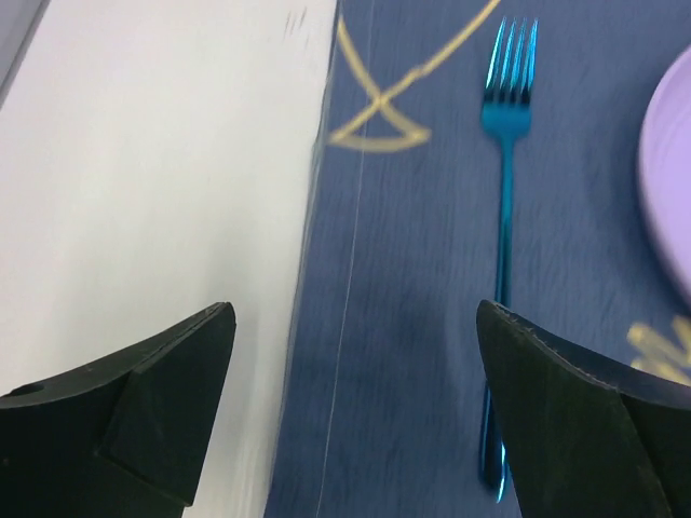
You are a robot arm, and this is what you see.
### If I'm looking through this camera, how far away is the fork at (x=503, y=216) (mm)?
190 mm

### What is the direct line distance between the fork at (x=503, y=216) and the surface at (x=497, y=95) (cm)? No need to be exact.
7 cm

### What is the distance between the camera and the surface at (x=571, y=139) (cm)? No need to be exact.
20 cm

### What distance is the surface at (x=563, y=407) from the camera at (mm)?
87 mm

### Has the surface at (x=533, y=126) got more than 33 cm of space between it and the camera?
Nope

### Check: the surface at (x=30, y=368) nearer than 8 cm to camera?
Nope

